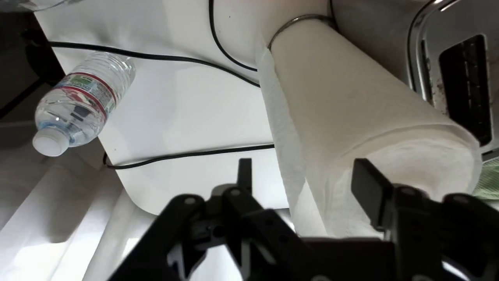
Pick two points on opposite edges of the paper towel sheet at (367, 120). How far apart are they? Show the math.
True span ≈ 13.0 cm
Endpoints: (275, 143), (431, 106)
Span in the image = √((431 − 275)² + (143 − 106)²) = 160 px
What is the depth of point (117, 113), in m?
0.496
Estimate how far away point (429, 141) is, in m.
0.175
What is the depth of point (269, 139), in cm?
53.8
